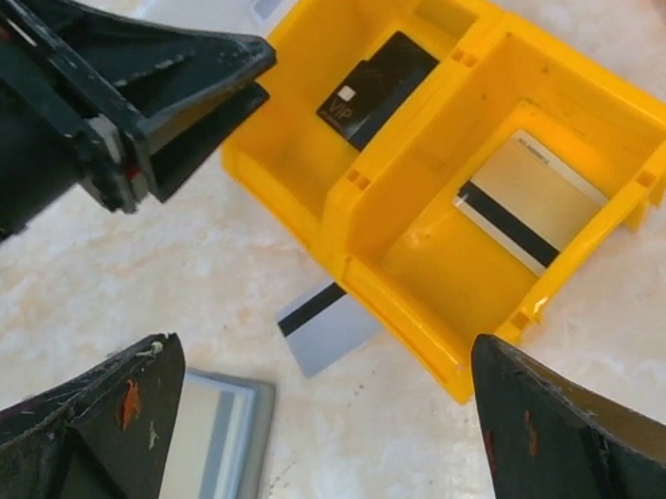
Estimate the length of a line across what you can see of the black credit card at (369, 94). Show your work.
Actual size: about 8.6 cm
Endpoints: (336, 132), (416, 43)
Apparent size = sqrt((416 - 336)^2 + (132 - 43)^2) = 120 px
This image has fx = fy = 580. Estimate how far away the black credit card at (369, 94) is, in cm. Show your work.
Distance = focal length * actual size / apparent size = 580 * 8.6 / 120 = 41.6 cm
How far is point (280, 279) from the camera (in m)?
0.42
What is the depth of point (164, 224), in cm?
47.7
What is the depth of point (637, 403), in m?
0.32
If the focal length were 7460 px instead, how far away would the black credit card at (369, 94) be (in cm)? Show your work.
Distance = focal length * actual size / apparent size = 7460 * 8.6 / 120 = 534.6 cm
